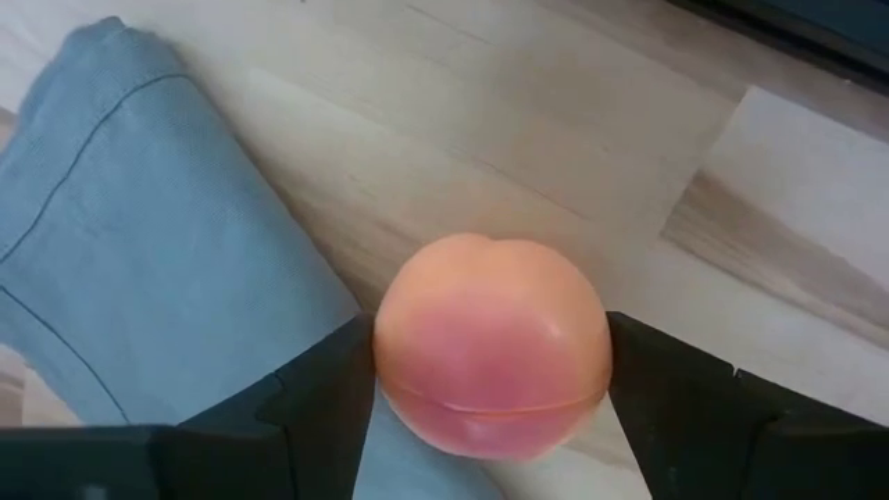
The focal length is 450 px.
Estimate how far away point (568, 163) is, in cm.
11.4
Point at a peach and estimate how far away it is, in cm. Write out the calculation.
Location: (493, 349)
Opposite edges: (375, 333), (611, 363)
Size in the image = √((611 - 375)² + (363 - 333)²) = 238 px
Real size ≈ 4.9 cm
Distance = focal length × real size / size in the image = 450 × 4.9 / 238 = 9.3 cm
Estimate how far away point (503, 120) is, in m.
0.11
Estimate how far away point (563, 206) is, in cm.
11.7
